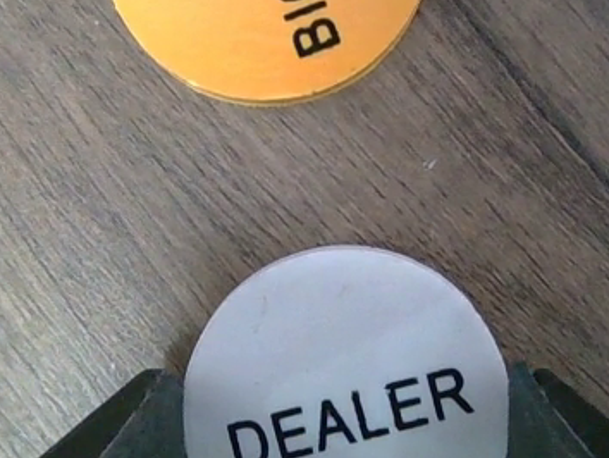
Question: Please give distance of the spot at pixel column 559, row 300 from the spot at pixel column 186, row 93. [cm] Return JSON.
Answer: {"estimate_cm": 6.3}

Question: Please give distance of the spot at pixel column 112, row 69 from the spot at pixel column 449, row 76. [cm] Return JSON.
Answer: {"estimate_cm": 5.0}

Question: Please give distance of the spot at pixel column 570, row 81 from the spot at pixel column 205, row 283. [cm] Return JSON.
Answer: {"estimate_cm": 6.2}

